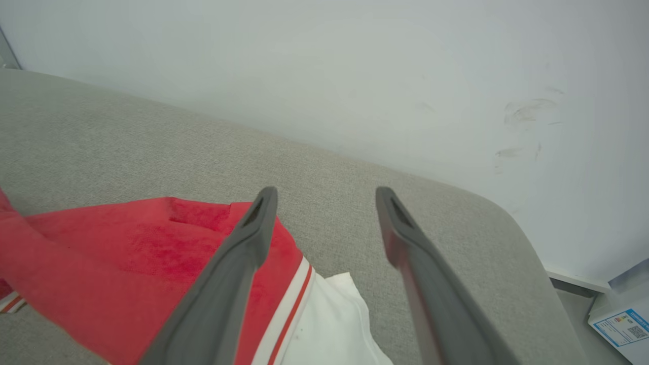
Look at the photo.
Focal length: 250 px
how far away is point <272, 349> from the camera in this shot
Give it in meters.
Its depth is about 0.166 m.
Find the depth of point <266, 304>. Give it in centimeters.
Maybe 18.2 cm.
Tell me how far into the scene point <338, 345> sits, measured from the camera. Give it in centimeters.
Maybe 17.8 cm.
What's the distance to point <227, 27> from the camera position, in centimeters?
About 51.0 cm.
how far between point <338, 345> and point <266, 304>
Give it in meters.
They're about 0.060 m apart.
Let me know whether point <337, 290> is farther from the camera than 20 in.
no
